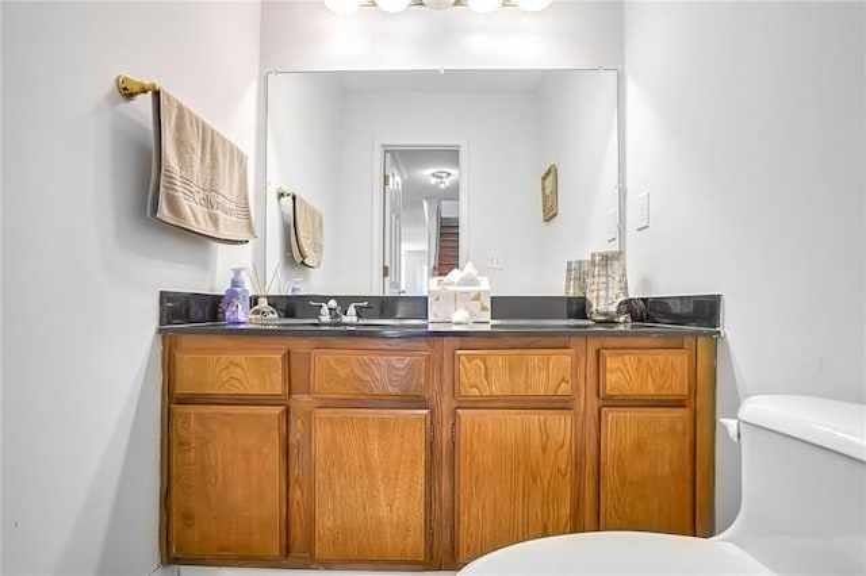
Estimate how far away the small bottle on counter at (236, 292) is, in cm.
159.0
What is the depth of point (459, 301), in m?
1.704
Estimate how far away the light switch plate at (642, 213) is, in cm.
170.5
